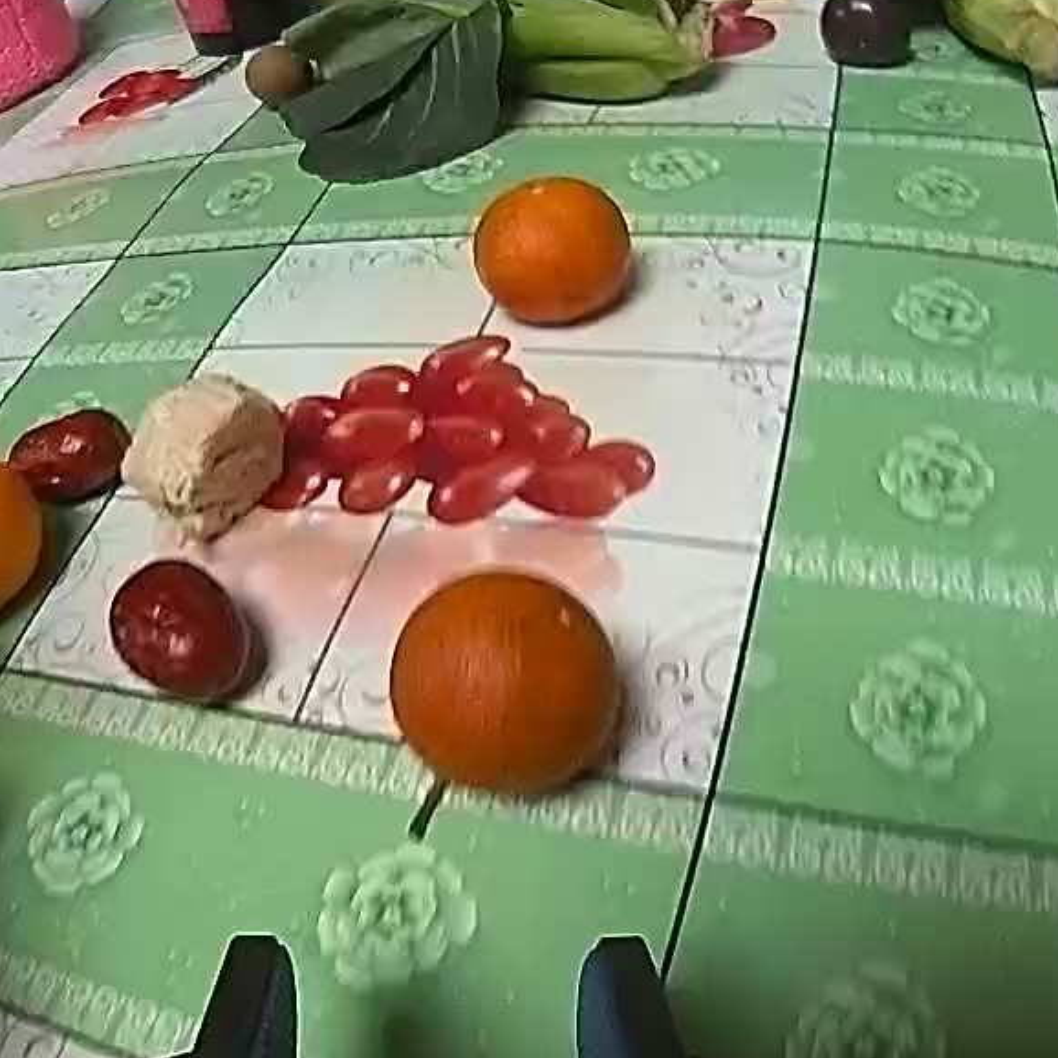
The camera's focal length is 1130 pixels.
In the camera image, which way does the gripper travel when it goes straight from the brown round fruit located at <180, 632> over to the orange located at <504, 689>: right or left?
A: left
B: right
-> B
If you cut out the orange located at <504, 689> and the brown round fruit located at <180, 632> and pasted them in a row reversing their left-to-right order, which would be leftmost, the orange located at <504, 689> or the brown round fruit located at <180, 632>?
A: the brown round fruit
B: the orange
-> B
